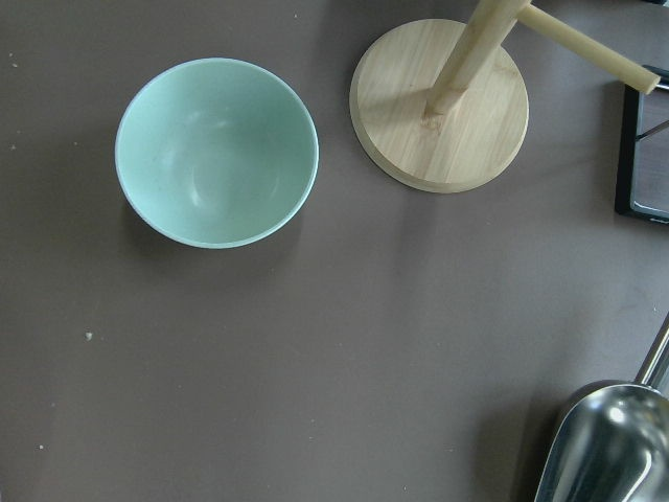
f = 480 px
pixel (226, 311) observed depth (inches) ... 14
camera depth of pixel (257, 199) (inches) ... 15
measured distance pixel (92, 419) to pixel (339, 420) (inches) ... 7
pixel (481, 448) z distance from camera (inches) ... 14
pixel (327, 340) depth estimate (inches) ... 14
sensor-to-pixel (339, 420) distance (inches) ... 14
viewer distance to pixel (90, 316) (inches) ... 14
